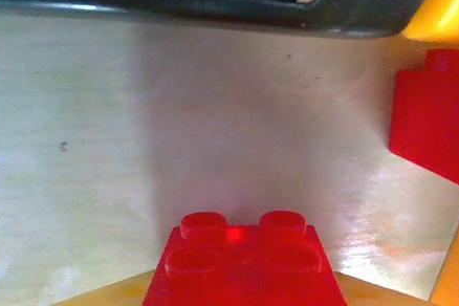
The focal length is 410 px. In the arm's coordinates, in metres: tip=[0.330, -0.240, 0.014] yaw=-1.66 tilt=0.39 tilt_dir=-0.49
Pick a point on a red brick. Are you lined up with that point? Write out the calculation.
Red brick: at (242, 301)
Spot straight below the gripper: (244, 266)
Offset right in the image ~ -0.005 m
Offset up in the image ~ 0.009 m, after correcting for the viewing angle (in raw pixels, the point is below the landing spot)
Image right, in the arm's axes = (cos(yaw), sin(yaw)) = (cos(-1.66), sin(-1.66)) = (-0.089, -0.996)
Image up, in the arm's axes = (-sin(yaw), cos(yaw)) = (0.996, -0.089)
Move = offset right * image right + offset up * image up = -0.005 * (-0.089, -0.996) + 0.009 * (0.996, -0.089) = (0.009, 0.004) m
New position = tip + move = (0.330, -0.240) + (0.009, 0.004) = (0.339, -0.236) m
Distance to move = sqrt(0.009**2 + 0.004**2) = 0.010 m
Lined up (within 0.02 m)? 0.010 < 0.02, so yes
